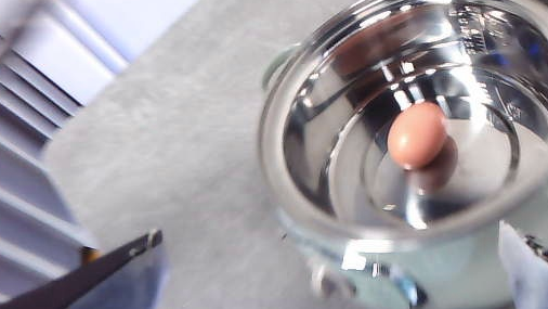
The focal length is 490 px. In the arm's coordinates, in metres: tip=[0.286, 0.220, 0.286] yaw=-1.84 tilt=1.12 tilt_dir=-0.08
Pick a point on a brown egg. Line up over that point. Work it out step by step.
Brown egg: pixel (417, 134)
Where the gripper would land: below the picture
Offset right in the picture: about 0.001 m
Offset up in the picture: about 0.188 m
Picture right, in the arm's axes = (cos(yaw), sin(yaw)) = (cos(-1.84), sin(-1.84)) = (-0.266, -0.964)
Picture up, in the arm's axes = (-sin(yaw), cos(yaw)) = (0.964, -0.266)
Move = offset right * picture right + offset up * picture up = 0.001 * (-0.266, -0.964) + 0.188 * (0.964, -0.266) = (0.181, -0.051) m
Goal = tip + move = (0.286, 0.220) + (0.181, -0.051) = (0.467, 0.169) m
Distance to move = sqrt(0.181^2 + (-0.051)^2) = 0.188 m
Already lined up (within 0.02 m)? 0.188 >= 0.02, so no
